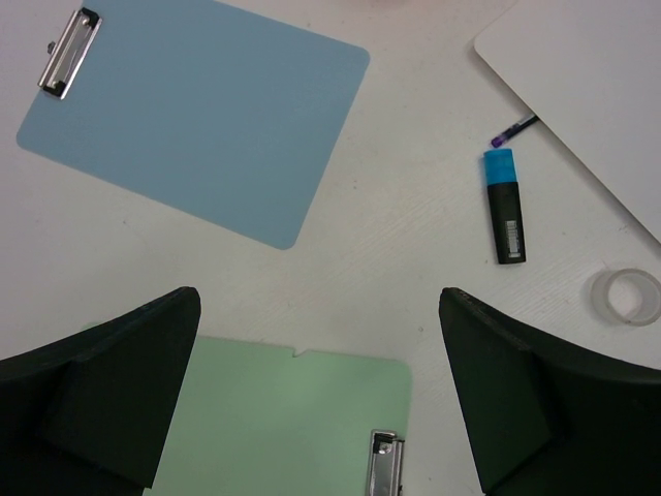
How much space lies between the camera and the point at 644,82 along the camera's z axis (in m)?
0.380

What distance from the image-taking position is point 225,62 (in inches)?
16.00

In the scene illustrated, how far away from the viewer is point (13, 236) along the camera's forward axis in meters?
0.393

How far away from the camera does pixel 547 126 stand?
0.379 m

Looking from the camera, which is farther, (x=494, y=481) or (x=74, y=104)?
(x=74, y=104)

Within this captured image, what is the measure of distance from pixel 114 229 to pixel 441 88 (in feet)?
1.136

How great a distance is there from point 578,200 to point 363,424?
282 millimetres

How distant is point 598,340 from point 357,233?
232mm

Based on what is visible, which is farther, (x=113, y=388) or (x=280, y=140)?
(x=280, y=140)

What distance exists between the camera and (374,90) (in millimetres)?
394

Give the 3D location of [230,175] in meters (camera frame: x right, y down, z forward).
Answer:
(-0.099, -0.075, 0.390)

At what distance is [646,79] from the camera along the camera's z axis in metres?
0.380

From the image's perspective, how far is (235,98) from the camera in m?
0.400

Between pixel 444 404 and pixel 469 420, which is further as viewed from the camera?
pixel 444 404

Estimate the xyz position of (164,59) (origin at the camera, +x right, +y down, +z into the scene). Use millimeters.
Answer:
(-173, -199, 411)

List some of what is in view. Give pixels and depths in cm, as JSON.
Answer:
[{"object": "green clipboard", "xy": [289, 424], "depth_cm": 35.5}, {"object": "blue clipboard", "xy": [196, 114], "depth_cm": 40.0}]

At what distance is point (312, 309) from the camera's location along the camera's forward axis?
368 millimetres

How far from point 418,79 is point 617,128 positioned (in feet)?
0.630
